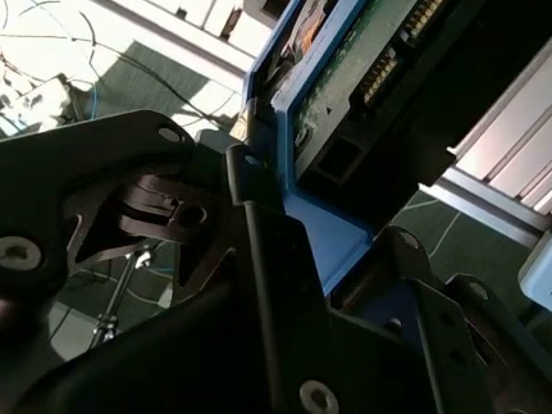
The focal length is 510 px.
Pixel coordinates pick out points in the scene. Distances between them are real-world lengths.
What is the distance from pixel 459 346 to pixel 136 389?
2.33 inches

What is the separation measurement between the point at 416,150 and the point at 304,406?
7.2cm

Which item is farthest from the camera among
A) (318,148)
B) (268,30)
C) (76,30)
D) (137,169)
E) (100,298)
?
(100,298)

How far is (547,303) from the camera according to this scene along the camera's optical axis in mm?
526

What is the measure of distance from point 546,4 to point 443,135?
3.3 cm

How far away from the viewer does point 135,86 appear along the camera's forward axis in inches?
53.05

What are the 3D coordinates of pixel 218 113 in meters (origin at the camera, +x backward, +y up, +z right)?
(-1.380, 0.256, -0.158)

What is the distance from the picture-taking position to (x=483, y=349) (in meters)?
0.117

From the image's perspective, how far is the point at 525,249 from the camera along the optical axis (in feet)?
5.256

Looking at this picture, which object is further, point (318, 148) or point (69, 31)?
point (69, 31)

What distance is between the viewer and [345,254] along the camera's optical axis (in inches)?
5.19

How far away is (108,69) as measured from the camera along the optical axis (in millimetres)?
1326

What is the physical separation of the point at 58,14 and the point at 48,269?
4.536 feet

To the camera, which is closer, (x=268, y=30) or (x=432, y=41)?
(x=432, y=41)

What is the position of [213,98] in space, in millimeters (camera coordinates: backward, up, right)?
(-1357, 294, -170)

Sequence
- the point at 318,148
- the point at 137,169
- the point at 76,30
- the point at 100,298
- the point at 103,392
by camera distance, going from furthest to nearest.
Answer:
the point at 100,298 > the point at 76,30 > the point at 318,148 > the point at 137,169 > the point at 103,392

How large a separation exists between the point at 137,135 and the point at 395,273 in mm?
65

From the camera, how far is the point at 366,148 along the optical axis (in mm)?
119

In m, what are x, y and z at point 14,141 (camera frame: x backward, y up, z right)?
(-0.086, 0.011, -0.045)

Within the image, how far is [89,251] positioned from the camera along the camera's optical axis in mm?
100

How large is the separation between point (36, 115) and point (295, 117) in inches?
56.00

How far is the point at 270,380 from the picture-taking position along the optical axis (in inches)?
2.68

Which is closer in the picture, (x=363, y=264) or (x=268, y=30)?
(x=363, y=264)
